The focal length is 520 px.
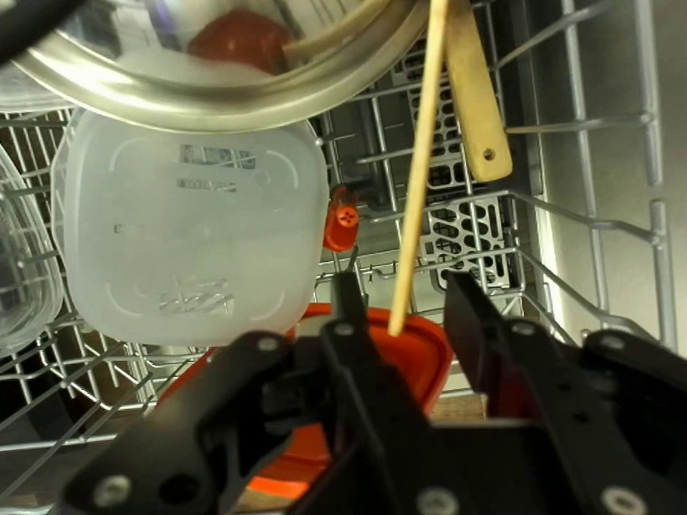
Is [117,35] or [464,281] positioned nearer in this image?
[464,281]

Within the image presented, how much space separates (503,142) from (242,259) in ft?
0.604

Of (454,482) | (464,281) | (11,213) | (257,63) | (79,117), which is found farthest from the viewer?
(11,213)

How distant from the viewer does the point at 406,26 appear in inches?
10.69

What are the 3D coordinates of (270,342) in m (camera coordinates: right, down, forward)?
(-0.016, 0.019, 0.118)

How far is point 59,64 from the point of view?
0.242 metres

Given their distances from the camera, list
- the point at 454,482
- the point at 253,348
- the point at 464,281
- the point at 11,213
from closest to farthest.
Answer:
the point at 454,482, the point at 253,348, the point at 464,281, the point at 11,213

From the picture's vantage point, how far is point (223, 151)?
272mm

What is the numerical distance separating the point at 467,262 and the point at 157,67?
25.9 centimetres

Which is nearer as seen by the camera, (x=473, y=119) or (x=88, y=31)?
(x=88, y=31)

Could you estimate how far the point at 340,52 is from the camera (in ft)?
0.829

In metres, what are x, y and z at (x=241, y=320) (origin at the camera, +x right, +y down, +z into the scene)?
(-0.060, 0.037, 0.306)

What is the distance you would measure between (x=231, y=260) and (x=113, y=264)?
0.064 m

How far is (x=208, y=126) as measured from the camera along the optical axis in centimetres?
25.3

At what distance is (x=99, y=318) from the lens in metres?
0.284

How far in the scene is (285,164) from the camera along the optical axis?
286 mm

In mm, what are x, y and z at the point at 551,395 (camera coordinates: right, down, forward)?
(37, 25, 97)

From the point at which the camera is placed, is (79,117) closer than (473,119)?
Yes

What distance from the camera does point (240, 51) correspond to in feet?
0.754

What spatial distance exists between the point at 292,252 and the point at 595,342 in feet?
0.665

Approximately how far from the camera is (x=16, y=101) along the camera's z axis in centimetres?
30.8

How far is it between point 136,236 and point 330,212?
0.355ft

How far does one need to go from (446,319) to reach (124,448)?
11.0cm
